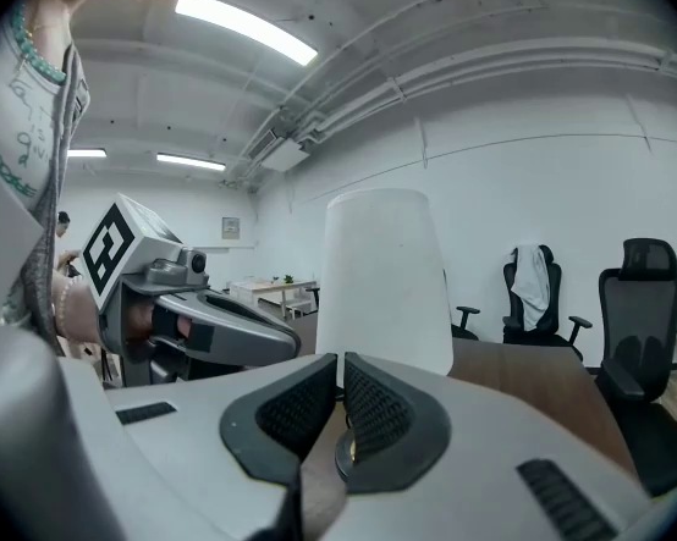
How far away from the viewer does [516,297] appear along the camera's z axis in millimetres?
1097

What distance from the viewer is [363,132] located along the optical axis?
88.66 inches

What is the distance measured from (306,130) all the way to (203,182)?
122.66 inches

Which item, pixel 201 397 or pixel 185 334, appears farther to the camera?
pixel 185 334

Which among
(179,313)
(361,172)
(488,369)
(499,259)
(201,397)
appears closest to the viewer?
(201,397)

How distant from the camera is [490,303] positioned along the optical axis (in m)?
1.351

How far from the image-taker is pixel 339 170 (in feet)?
8.511

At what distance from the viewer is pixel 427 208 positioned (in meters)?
0.155

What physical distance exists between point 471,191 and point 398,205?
1.892 metres

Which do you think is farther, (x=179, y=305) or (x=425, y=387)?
(x=179, y=305)

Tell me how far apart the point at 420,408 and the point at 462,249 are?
1.864m

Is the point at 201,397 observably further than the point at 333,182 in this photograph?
No

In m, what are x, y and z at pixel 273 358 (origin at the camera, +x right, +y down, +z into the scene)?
(-0.047, 0.063, 0.123)

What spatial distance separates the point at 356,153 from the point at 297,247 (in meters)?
1.888

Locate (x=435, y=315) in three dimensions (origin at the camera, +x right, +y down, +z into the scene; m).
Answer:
(0.080, 0.038, 0.139)

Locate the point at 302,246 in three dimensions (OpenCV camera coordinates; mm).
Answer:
(-643, -434, 3240)

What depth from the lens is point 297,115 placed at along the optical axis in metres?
2.250

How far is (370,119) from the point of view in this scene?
2.154m

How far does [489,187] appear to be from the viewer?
1301mm

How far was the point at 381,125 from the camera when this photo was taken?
80.43 inches

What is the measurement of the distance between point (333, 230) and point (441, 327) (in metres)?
0.128

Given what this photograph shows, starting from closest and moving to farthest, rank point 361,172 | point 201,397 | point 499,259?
point 201,397 < point 499,259 < point 361,172

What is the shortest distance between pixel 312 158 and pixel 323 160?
0.380 meters
